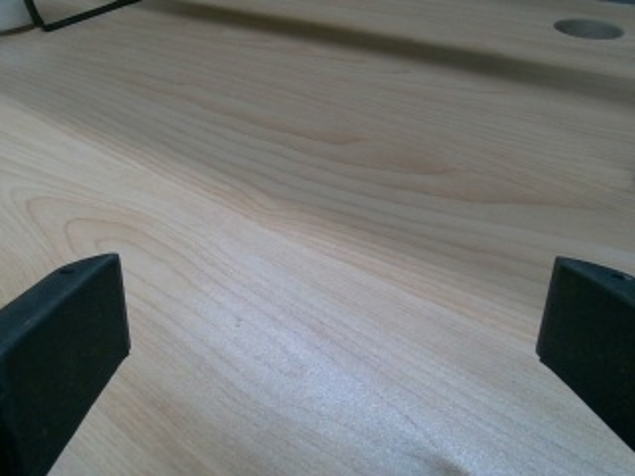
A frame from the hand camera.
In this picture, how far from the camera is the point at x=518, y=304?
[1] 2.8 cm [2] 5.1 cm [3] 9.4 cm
3
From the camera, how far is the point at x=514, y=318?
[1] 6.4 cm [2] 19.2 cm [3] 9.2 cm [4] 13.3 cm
3
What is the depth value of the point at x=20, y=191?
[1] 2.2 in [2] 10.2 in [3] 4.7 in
3
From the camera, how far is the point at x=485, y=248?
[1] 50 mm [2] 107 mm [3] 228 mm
2
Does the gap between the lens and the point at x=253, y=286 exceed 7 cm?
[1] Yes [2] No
1
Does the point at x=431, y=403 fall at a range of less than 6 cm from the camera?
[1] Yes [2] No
2
